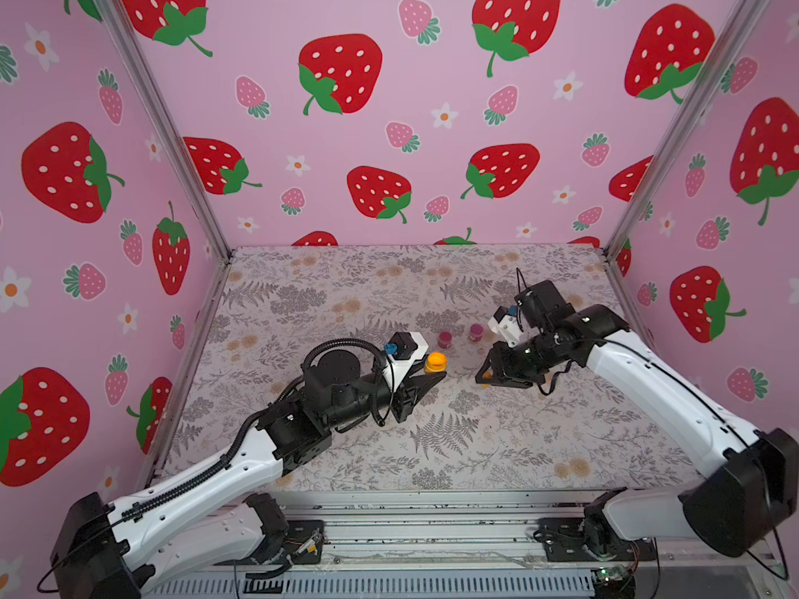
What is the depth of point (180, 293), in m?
1.029
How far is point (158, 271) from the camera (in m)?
0.937
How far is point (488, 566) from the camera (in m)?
0.732
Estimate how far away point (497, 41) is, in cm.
83.4
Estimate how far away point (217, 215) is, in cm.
116.4
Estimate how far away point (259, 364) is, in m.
0.997
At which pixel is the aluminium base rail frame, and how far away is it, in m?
(483, 546), 0.755 m
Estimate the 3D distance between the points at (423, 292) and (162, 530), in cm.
82.2
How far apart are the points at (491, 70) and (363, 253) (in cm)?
59.5
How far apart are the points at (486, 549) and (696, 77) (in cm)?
106.4
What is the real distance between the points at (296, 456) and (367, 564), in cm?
36.1
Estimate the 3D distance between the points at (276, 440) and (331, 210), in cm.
77.2
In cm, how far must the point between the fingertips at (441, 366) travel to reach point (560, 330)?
19.7
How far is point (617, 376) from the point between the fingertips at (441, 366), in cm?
25.6
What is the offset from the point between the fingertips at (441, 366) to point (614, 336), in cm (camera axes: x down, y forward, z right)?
-6.4, -12.9, 21.6
